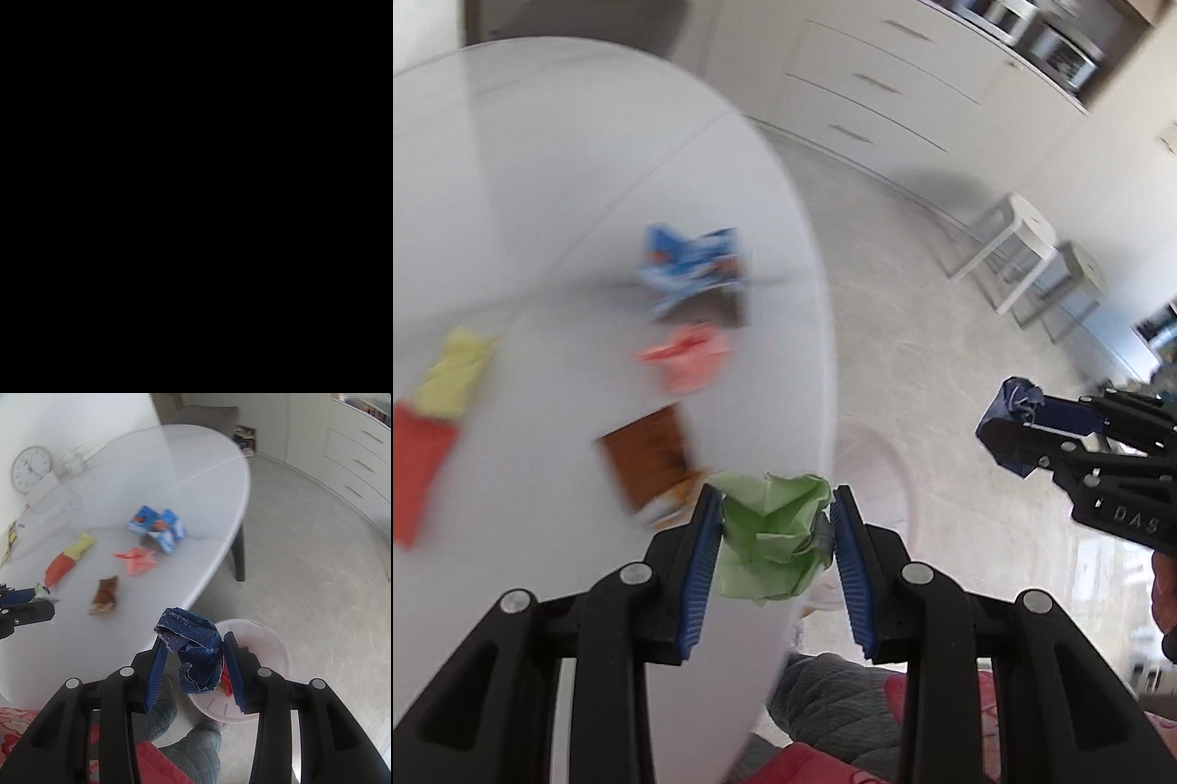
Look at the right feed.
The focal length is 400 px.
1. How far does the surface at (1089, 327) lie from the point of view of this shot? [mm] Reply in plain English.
The surface at (1089, 327) sits 1887 millimetres from the camera.
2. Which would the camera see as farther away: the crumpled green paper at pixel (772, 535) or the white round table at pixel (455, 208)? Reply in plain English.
Of the two, the crumpled green paper at pixel (772, 535) and the white round table at pixel (455, 208), the farther is the white round table.
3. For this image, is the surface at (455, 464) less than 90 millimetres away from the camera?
no
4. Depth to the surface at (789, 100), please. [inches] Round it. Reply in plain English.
From where the picture was taken, the surface at (789, 100) is about 57 inches away.
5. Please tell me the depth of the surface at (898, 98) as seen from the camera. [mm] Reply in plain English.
The range from the camera to the surface at (898, 98) is 1303 millimetres.
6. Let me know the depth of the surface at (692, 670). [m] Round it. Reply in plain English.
The surface at (692, 670) sits 0.16 metres from the camera.
